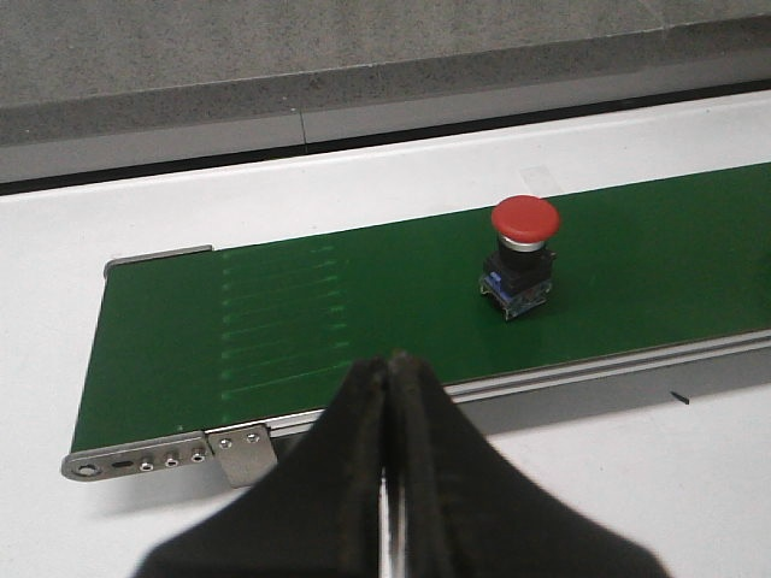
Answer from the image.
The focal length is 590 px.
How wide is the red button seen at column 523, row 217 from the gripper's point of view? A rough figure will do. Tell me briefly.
I'd estimate 38 mm.
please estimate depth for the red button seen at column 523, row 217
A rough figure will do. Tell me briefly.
The depth is 342 mm.
